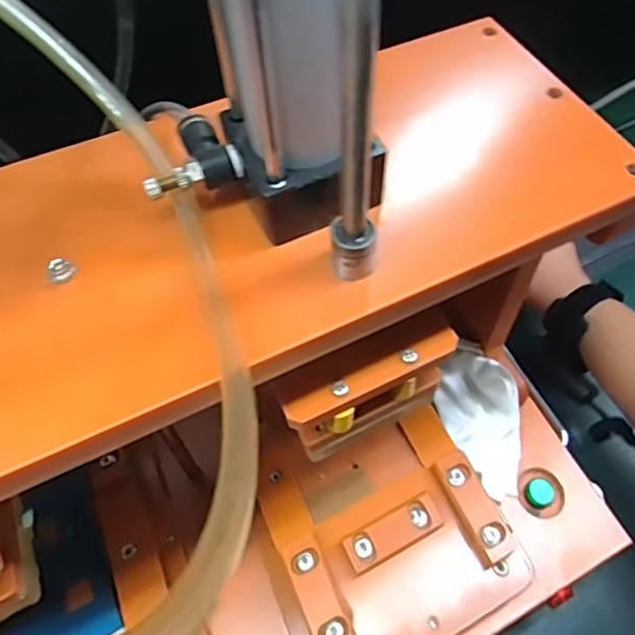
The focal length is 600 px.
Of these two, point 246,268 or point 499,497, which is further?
point 499,497

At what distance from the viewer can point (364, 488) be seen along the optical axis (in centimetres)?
38.1

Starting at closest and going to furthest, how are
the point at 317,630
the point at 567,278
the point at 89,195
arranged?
the point at 89,195 < the point at 317,630 < the point at 567,278

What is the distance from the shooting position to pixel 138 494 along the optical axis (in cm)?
38.7

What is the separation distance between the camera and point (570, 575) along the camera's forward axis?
15.06 inches

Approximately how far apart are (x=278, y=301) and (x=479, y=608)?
23.6 centimetres

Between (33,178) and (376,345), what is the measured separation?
0.145 meters

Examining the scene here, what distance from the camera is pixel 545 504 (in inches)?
15.68

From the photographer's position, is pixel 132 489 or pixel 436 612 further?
pixel 132 489

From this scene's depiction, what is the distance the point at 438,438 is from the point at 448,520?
0.047 meters

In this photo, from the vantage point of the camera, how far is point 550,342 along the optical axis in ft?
1.678

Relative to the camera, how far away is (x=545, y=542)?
392 mm

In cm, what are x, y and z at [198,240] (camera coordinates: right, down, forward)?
(-4.0, -2.7, 20.5)

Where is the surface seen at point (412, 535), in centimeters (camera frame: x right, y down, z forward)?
(5.4, 11.6, 35.4)

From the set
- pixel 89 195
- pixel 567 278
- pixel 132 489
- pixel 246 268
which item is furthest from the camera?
pixel 567 278

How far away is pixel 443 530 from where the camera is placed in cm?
35.7

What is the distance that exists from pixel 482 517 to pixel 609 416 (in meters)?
0.210

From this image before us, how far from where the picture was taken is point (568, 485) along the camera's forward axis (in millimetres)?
402

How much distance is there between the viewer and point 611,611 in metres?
0.484

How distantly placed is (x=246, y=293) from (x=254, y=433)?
52mm

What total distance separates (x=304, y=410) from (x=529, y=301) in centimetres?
33.7

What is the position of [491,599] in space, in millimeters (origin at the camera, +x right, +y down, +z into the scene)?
(95, 147, 346)

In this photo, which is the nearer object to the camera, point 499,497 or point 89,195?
point 89,195
